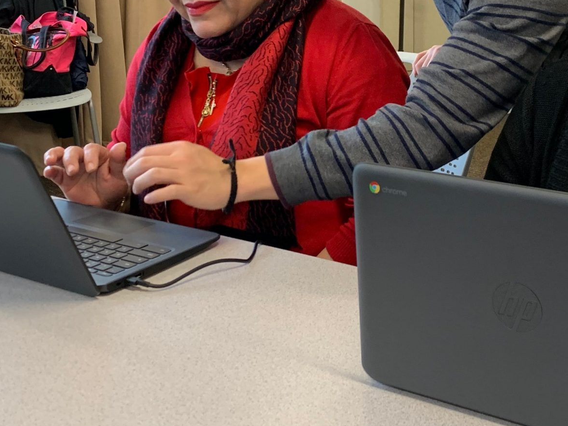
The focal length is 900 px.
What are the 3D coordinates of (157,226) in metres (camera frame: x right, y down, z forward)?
(-0.19, 0.02, 1.44)

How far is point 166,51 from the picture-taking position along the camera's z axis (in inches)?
64.3

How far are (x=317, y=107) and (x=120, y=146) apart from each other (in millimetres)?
336

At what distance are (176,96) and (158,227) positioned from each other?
1.00 feet

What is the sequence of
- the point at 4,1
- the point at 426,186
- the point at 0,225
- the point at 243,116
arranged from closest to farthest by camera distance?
1. the point at 426,186
2. the point at 0,225
3. the point at 243,116
4. the point at 4,1

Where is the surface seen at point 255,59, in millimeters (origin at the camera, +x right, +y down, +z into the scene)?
(-48, -257, 1511)

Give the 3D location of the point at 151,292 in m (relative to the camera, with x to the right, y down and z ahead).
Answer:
(-0.17, 0.10, 1.23)

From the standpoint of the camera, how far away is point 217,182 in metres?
1.26

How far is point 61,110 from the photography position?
373 cm

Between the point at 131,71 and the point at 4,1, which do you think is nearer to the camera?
the point at 131,71

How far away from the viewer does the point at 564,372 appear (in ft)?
2.66

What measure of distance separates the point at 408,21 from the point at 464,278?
4.64 metres

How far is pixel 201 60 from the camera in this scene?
5.36 feet

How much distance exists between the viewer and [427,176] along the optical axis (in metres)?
0.80

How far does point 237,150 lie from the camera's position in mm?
1479

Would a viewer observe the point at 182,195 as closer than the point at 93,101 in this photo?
Yes

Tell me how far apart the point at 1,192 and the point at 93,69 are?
300 cm

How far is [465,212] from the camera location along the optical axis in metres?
0.79

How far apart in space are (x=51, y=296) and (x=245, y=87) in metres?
0.48

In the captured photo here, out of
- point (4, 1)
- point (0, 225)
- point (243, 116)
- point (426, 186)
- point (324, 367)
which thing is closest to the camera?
point (426, 186)

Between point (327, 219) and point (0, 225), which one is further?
point (327, 219)

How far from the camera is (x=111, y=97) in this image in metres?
4.17

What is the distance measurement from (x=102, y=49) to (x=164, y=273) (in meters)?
2.97
